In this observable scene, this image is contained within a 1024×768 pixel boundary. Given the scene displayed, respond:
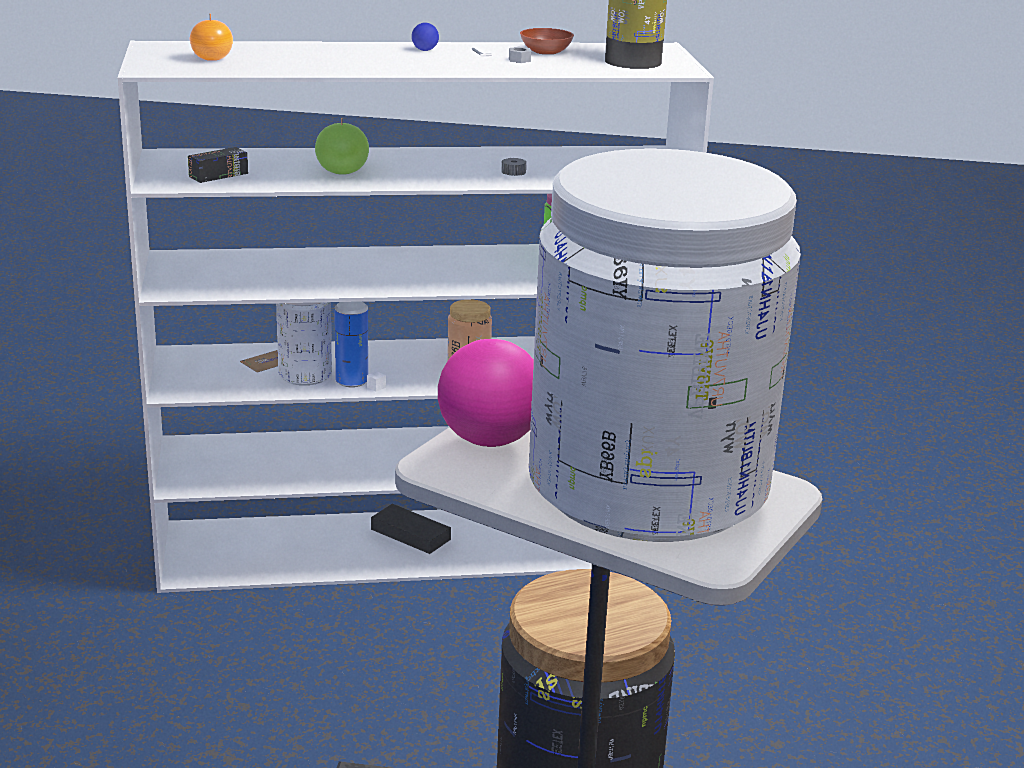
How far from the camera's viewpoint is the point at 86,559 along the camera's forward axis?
259.5 cm

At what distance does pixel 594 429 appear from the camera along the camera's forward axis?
0.489 meters

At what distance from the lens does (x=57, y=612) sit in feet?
8.041

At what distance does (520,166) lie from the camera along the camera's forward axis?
2353mm

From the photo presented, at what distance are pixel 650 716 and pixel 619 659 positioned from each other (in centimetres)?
4.1

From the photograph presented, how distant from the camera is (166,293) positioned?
232.2 cm

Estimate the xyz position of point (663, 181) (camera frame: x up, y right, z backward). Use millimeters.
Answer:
(66, 49, -491)

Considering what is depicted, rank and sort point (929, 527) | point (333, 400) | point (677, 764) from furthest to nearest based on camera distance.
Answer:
1. point (929, 527)
2. point (333, 400)
3. point (677, 764)

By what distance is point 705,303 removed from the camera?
46.3 cm

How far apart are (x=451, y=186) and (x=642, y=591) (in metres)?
1.609

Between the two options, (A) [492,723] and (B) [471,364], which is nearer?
(B) [471,364]

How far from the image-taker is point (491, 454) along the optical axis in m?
0.558

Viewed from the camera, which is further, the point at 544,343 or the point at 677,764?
the point at 677,764

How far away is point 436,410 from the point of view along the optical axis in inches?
124.16

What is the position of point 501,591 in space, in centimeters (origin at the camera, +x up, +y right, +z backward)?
(-35.0, -1.8, -255.4)

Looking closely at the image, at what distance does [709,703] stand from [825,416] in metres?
1.052

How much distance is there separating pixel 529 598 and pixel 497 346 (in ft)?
0.735
